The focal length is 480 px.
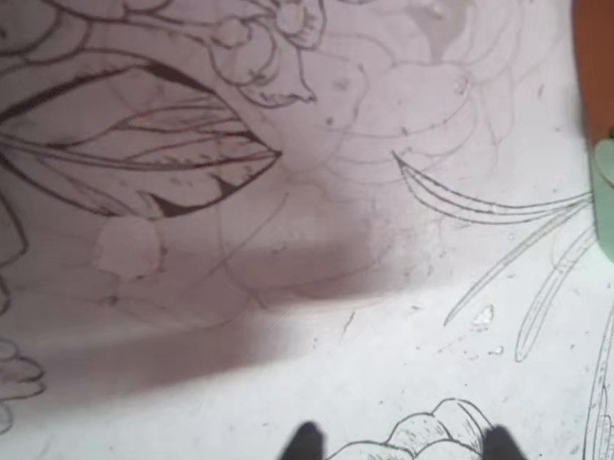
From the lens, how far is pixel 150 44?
8.3cm

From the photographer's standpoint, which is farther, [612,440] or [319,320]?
[612,440]

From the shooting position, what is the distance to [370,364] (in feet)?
0.406

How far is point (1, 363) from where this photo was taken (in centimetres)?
10.2

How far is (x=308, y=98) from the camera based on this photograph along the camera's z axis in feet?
0.300

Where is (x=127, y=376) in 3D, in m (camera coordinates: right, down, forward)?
(-0.034, 0.027, 0.109)

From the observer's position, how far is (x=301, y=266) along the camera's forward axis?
107 mm

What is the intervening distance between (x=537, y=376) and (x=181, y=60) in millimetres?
129

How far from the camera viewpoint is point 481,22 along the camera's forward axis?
3.58 inches

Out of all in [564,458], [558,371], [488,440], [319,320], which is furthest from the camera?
[564,458]

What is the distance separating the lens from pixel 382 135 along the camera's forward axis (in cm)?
9.8

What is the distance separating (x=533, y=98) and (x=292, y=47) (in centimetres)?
5.5

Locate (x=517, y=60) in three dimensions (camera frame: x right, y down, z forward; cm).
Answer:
(4.5, -3.5, 9.6)

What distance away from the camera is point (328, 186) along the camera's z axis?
0.100m

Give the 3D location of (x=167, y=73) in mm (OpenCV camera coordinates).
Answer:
(-22, -25, 85)

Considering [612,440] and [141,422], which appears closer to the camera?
[141,422]

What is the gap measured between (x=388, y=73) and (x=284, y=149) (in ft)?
0.080

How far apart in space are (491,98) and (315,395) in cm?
7.8

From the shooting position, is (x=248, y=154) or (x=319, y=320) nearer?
(x=248, y=154)

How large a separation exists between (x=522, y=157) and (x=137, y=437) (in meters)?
0.102

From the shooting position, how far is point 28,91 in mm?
83

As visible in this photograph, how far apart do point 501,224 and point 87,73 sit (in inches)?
3.58

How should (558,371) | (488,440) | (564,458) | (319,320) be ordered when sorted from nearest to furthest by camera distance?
(488,440) < (319,320) < (558,371) < (564,458)
